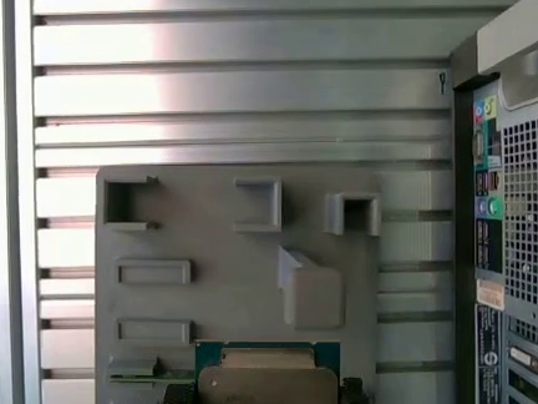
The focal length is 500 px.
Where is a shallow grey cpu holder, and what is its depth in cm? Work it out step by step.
Position in the image: (216, 253)
Edge pixels: (96, 298), (374, 298)
Size in pixels = 374 - 96 = 278 px
Actual size ≈ 21.5 cm
Distance from the camera = focal length · actual size / size in pixels = 500 · 21.5 / 278 = 38.7 cm
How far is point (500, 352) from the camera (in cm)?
37.1
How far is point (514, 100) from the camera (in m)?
0.315
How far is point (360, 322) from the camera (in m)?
0.382
